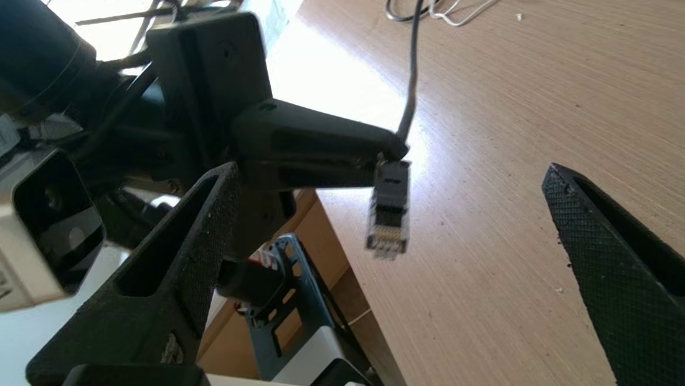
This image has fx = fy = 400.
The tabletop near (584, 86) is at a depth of 346 mm.
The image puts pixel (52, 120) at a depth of 190 mm.
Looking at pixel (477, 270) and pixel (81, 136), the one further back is pixel (477, 270).
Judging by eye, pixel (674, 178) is 268 mm from the camera.
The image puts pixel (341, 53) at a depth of 759 mm.
